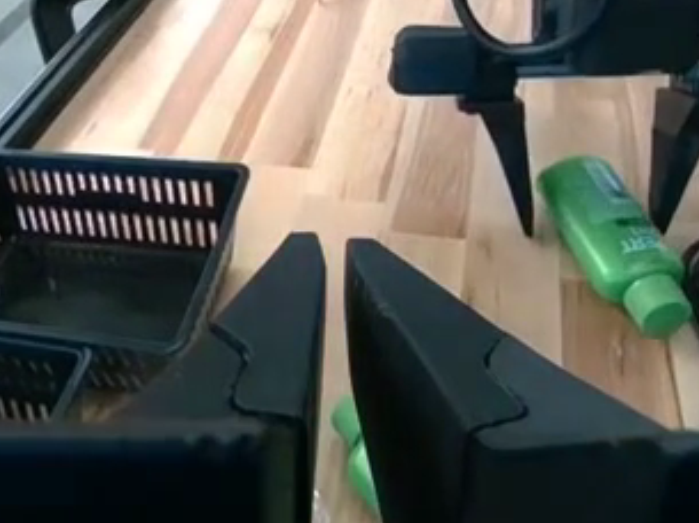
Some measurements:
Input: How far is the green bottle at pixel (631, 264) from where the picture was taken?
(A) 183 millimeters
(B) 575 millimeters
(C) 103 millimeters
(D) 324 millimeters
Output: D
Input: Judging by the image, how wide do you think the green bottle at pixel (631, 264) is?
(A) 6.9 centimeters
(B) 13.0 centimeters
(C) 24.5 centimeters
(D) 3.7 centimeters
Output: D
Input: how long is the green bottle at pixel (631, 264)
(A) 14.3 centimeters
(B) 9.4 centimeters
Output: B
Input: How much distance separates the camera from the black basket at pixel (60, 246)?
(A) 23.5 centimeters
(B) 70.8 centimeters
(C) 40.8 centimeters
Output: C
